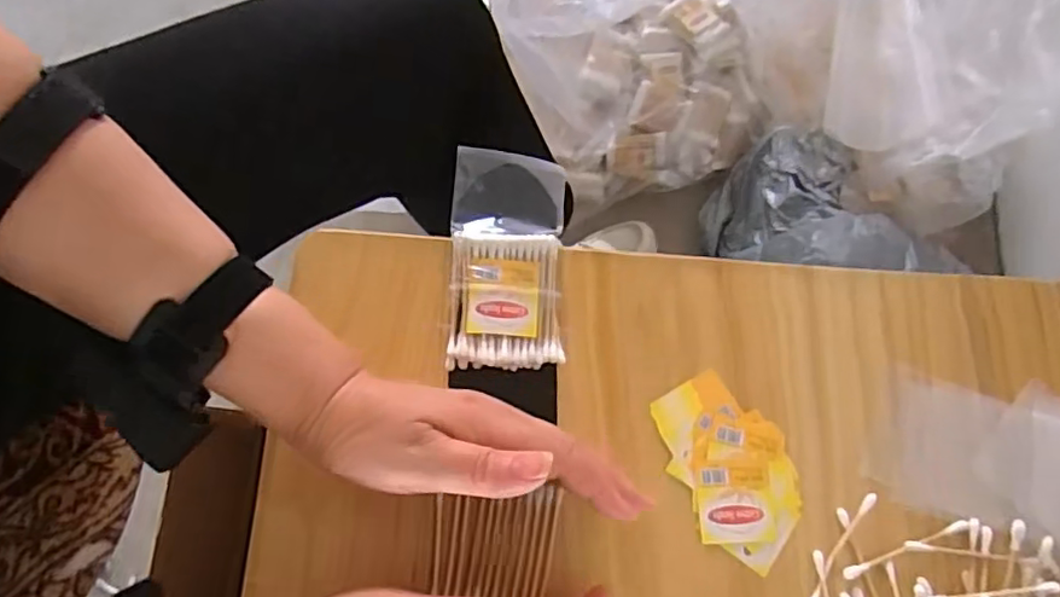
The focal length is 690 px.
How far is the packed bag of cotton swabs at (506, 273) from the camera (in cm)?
40.2
